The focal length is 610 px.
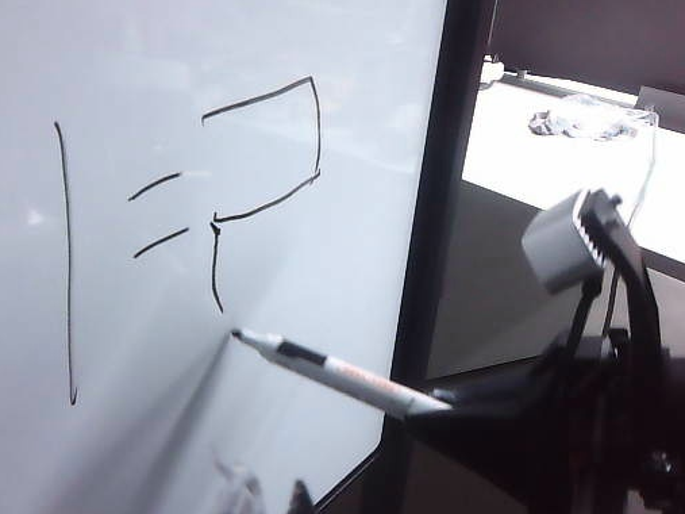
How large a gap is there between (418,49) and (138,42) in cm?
20.4

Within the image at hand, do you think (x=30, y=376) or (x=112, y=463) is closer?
(x=30, y=376)

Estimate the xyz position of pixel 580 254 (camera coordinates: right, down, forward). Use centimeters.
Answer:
(8.8, -0.1, 22.9)

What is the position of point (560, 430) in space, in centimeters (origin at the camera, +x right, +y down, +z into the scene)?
(8.8, 7.0, 25.0)

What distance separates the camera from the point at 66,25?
0.696ft

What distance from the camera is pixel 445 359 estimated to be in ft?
5.315

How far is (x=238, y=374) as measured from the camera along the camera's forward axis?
36.2 centimetres

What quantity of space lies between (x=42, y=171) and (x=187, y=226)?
76 mm

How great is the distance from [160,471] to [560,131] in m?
1.054

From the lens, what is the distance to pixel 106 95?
233 millimetres

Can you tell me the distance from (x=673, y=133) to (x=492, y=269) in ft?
1.609

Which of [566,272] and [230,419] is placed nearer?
[566,272]

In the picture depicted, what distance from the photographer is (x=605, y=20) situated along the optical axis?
4.325ft

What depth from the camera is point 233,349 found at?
350 millimetres

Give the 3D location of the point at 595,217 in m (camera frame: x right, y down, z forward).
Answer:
(0.094, -0.015, 0.231)

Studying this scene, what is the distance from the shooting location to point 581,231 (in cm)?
23.0

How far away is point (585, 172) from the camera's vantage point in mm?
1020

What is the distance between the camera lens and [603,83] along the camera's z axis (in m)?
1.357

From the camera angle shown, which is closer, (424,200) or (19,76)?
(19,76)

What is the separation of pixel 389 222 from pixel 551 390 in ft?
0.678

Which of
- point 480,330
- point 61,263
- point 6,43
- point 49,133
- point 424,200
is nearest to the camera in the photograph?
point 6,43

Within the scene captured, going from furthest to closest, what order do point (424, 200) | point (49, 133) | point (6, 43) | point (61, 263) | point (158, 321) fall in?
point (424, 200), point (158, 321), point (61, 263), point (49, 133), point (6, 43)

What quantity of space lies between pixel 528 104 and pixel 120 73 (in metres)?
1.258
